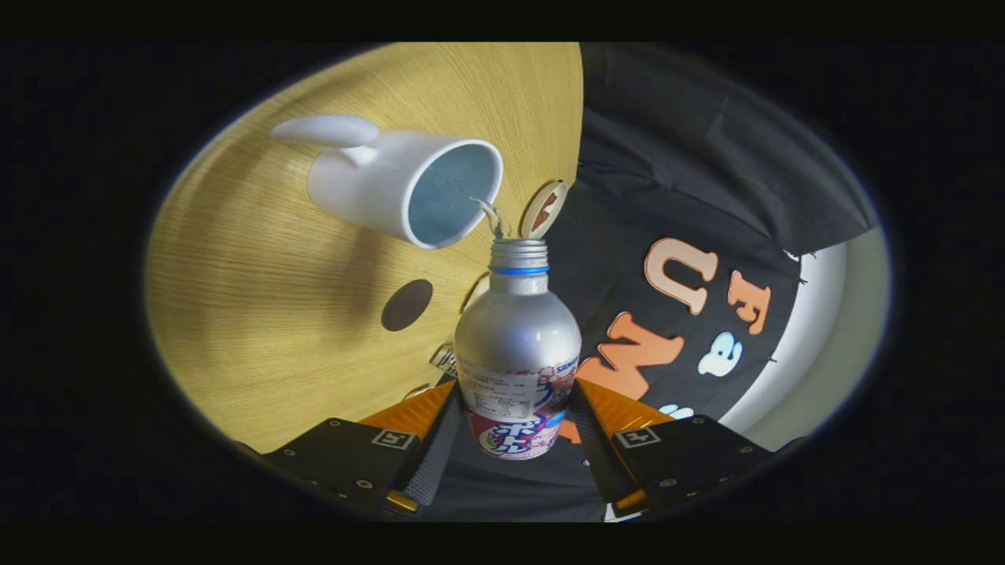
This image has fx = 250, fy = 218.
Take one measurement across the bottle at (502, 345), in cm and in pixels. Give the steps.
Real size ≈ 6.1 cm
Opposite edges: (455, 337), (578, 359)
Size in the image = √((578 - 455)² + (359 - 337)²) = 125 px
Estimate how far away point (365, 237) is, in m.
0.183
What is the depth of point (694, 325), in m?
0.647
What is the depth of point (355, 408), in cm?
27.2
